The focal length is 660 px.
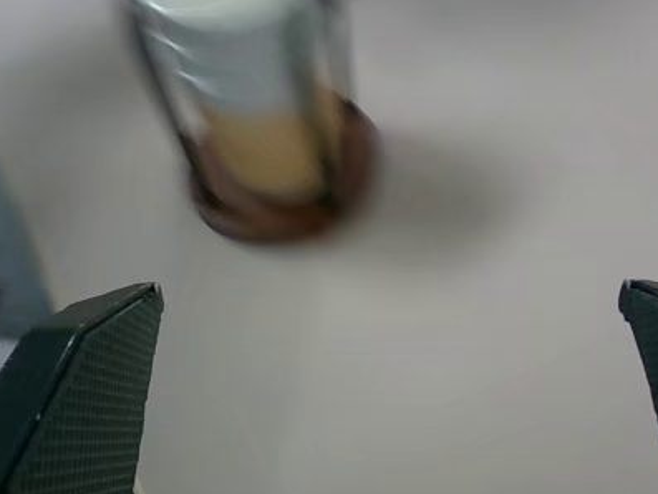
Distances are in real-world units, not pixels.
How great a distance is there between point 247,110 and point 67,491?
0.208 m

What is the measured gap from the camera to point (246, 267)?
0.313 m

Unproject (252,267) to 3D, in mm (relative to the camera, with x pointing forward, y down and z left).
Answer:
(312, 10, 36)

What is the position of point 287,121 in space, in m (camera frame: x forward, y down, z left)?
(0.267, -0.051, 0.017)

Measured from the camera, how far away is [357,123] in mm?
329

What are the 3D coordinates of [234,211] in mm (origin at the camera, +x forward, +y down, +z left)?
(316, -17, 46)

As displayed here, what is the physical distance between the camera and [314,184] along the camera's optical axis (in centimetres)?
30.6

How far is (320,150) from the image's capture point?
11.44 inches

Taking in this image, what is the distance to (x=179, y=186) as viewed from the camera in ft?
1.116

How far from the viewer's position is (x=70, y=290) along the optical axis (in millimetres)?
317

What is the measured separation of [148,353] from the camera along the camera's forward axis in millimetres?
97

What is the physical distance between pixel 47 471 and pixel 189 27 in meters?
0.182

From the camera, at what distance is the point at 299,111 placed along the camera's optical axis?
0.264 metres

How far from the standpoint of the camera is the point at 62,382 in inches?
2.65
